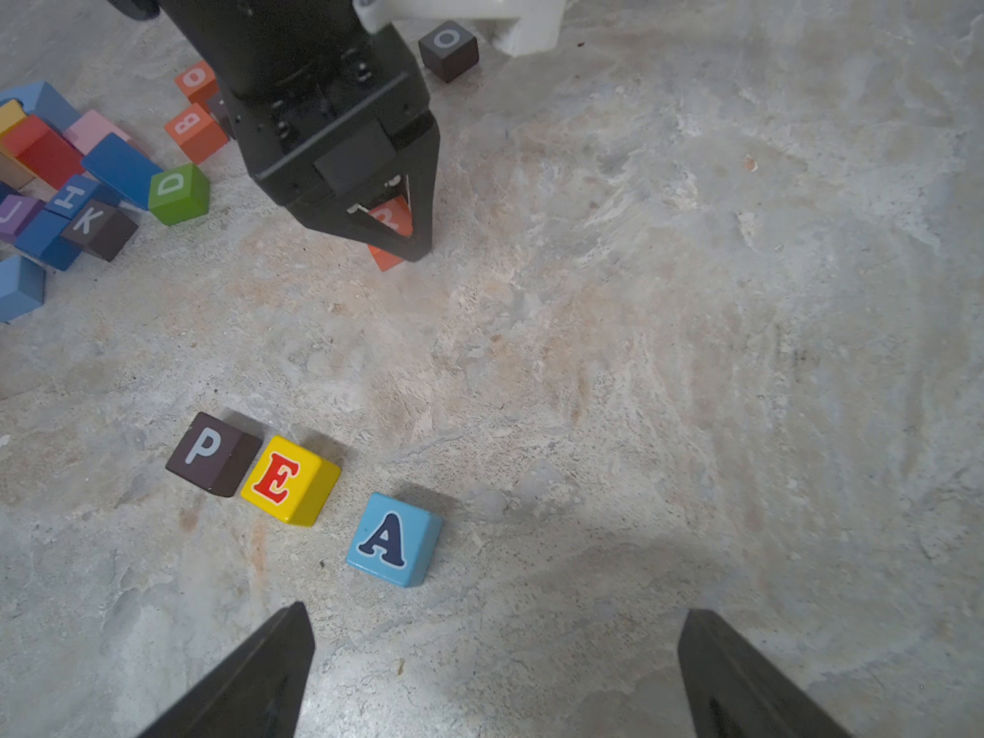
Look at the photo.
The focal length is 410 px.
Input: What lateral offset do the fingertips have to make up to be aligned with the green block at column 181, row 186? Use a full sentence.
Output: To be in line with the green block at column 181, row 186, the fingertips should slide 20.9 cm left.
Input: What's the approach-axis offset to the green block at column 181, row 186 from the fingertips? Use a full sentence.
Output: The forward offset of the green block at column 181, row 186 from the gripper's fingertips along the approach axis is 23.7 cm.
Input: Are my fingertips within 18 cm of the blue block at column 395, row 542?
Output: yes
Input: wrist camera vertical offset from the gripper's centerline to the green block at column 181, row 186
Use a full sentence.
Output: Viewed through the wrist-mounted camera, the green block at column 181, row 186 is displaced vertically from the gripper's boresight by 7.9 cm up.
